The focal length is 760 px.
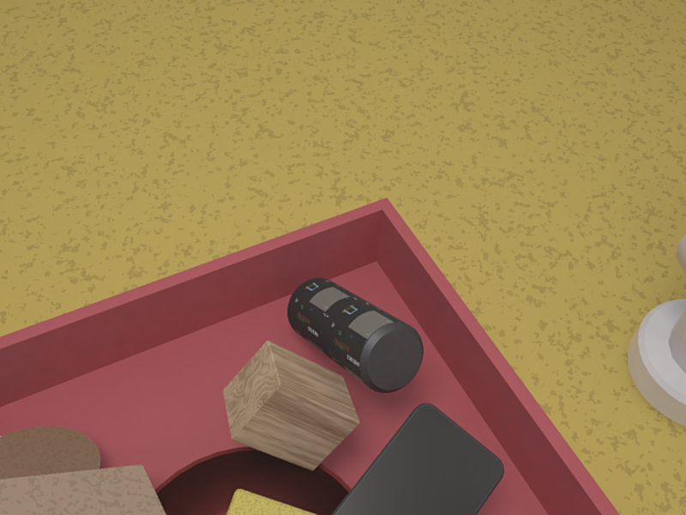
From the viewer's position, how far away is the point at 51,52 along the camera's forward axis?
0.894 meters

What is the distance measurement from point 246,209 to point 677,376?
1.360ft

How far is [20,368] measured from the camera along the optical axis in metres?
0.585

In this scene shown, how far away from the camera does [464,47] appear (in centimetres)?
92.8

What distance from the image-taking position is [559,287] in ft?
2.312

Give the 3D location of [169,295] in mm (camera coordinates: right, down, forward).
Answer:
(-138, 30, 605)

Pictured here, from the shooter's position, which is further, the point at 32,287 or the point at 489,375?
the point at 32,287

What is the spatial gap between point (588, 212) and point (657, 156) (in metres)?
0.123

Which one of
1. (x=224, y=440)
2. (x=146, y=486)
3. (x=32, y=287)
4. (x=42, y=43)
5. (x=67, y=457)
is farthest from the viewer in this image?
(x=42, y=43)

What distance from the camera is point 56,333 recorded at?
57.5 centimetres

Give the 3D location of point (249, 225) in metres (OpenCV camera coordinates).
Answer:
(-0.090, -0.031, 0.739)

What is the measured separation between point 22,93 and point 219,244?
317 millimetres

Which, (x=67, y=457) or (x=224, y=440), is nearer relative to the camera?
(x=67, y=457)

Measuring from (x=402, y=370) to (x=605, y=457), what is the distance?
0.191m

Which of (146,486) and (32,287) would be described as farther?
(32,287)

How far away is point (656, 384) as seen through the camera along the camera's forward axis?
612 millimetres

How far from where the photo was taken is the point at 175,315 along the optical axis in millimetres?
628

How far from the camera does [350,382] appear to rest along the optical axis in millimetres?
632

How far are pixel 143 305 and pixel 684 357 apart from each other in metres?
0.430

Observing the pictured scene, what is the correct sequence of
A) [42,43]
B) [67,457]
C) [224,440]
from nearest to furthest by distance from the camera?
[67,457] < [224,440] < [42,43]

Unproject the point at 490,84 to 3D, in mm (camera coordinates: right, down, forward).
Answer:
(171, -201, 886)

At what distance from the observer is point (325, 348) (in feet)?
1.909
